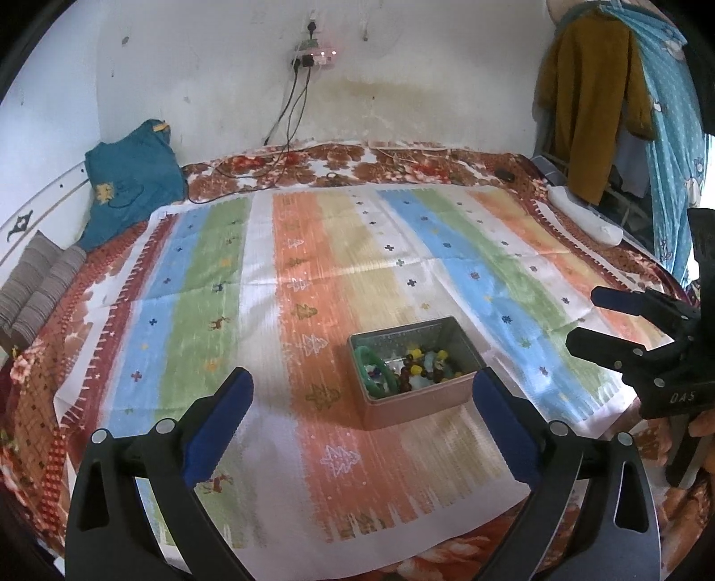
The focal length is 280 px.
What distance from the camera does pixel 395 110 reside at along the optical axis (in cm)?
94.6

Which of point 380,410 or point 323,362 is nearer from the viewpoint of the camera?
point 380,410

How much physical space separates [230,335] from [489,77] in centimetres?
139.4

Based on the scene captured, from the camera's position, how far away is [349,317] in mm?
417

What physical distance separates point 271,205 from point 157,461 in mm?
716

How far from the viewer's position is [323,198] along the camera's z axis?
0.73 meters

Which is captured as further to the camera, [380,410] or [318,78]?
[318,78]

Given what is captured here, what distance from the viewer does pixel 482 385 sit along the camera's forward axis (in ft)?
0.32

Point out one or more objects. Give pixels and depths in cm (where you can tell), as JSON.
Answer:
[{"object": "green bangle", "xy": [373, 364]}, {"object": "power strip", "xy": [317, 56]}, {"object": "metal tin", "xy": [415, 402], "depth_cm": 26.5}]

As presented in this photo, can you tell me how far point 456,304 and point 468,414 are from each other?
0.20 metres

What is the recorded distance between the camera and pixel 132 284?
42.9 cm

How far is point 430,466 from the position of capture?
243 millimetres

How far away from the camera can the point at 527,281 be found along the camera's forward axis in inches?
20.24

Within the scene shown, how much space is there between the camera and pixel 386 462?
0.25 metres

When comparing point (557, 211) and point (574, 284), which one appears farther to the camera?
point (557, 211)

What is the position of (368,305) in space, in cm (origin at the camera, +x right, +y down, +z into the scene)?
(0.9, 1.7, 43.9)

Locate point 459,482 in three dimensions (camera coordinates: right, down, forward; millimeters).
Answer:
(101, 195, 224)

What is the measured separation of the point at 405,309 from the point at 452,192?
2.029ft
